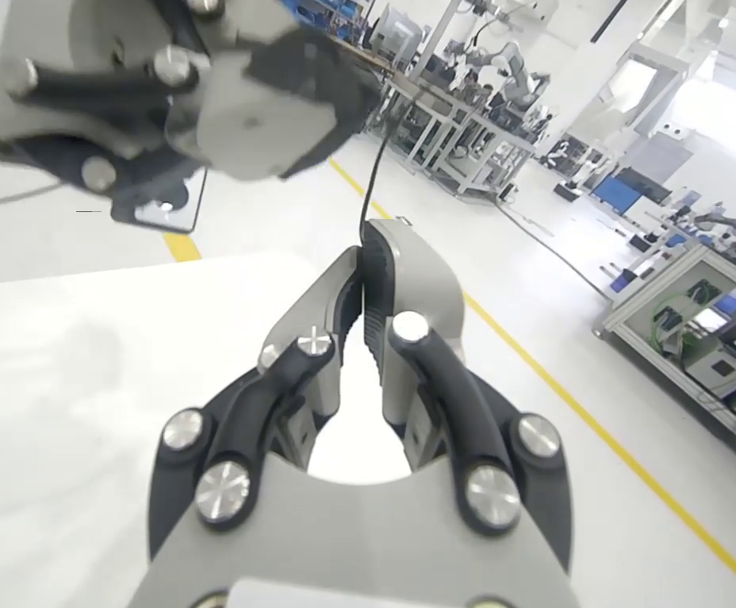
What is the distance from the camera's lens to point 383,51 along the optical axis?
3529 mm

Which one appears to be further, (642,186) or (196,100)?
(642,186)

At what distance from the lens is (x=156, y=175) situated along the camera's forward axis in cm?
9.7

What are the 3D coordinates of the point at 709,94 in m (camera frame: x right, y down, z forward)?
(4.926, -3.038, 4.739)

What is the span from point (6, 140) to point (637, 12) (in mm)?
7134

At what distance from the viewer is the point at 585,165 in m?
5.73

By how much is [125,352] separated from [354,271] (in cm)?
31.3

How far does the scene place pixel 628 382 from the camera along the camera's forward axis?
254.7cm

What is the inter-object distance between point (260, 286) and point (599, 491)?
1747mm

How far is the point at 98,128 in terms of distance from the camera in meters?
0.09

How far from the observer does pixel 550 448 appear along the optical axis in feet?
0.23

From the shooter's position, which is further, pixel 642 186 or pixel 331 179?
pixel 642 186

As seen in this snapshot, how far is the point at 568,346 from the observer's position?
2.50 meters

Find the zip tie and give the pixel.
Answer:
(375, 167)

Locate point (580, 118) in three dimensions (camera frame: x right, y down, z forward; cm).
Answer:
(348.2, -305.1, 539.7)

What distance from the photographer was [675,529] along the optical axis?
1691mm

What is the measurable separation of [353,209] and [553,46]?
5222 mm

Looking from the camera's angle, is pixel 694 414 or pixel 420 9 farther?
pixel 420 9
